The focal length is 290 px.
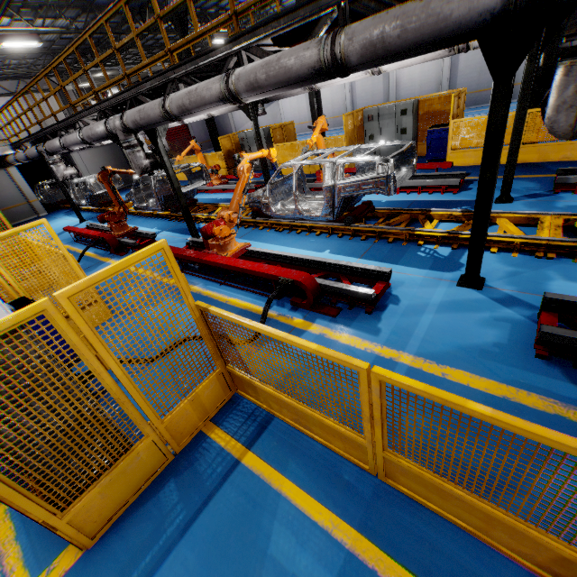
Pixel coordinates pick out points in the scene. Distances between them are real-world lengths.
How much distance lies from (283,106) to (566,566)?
1409 inches

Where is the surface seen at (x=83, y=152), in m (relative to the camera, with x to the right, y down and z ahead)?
(-15.16, -10.03, 21.33)

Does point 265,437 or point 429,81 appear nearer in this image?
point 265,437

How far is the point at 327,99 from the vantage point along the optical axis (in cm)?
2758

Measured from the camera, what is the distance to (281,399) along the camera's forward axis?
3.08 meters

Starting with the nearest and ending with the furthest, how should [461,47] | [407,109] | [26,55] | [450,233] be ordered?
1. [450,233]
2. [461,47]
3. [407,109]
4. [26,55]

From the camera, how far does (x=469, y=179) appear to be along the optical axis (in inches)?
352

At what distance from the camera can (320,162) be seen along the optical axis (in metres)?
6.61

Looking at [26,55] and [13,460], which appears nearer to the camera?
[13,460]

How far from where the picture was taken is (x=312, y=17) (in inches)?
160

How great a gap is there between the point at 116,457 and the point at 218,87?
5552 millimetres

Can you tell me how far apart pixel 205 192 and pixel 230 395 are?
13516 mm

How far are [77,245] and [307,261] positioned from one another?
10698 millimetres

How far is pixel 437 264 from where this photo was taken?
545cm

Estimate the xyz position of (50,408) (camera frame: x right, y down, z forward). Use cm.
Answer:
(-187, 95, 227)

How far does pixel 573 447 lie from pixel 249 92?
5.53m

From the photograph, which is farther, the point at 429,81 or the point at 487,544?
the point at 429,81

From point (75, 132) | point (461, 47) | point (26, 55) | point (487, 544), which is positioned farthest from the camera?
point (26, 55)

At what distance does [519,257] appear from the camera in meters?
5.12

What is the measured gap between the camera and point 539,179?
25.7 feet

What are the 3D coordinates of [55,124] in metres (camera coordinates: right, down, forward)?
(-8.84, -6.20, 10.94)

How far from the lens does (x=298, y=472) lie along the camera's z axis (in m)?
2.89

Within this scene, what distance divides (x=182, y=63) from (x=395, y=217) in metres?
5.73
